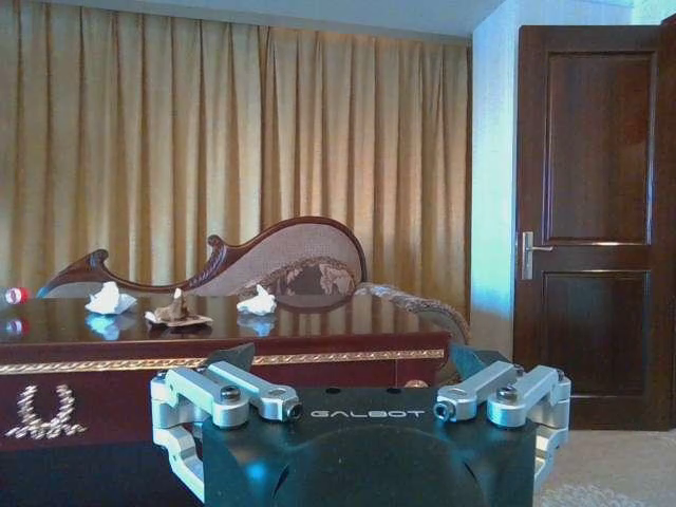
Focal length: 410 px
Q1. How much larger is the depth of point column 401, row 202 than that of point column 558, row 294 in centimeters? Don't use digits.
A1. ninety-one centimetres

Q2. How much distance separates the camera from point column 487, row 207 in centimeters? Don't use digits.
A2. two hundred thirty-eight centimetres

Q3. Give me the depth of point column 392, row 377. In centimeters, please. Don't use digits.
A3. sixty-six centimetres

Q4. depth of point column 345, row 288
In centimeters, please. Don't use digits.
A4. one hundred ninety-eight centimetres

Q5. For this image, determine the depth of point column 653, row 299. In centimeters, please. Don't use digits.
A5. two hundred two centimetres

Q6. How far is point column 542, row 224 from me, looking through this camera in centimeters? Don't use digits.
A6. two hundred five centimetres

Q7. How far is point column 542, row 224 from point column 401, row 202 in centimeters? Don't use digits.
A7. one hundred nine centimetres

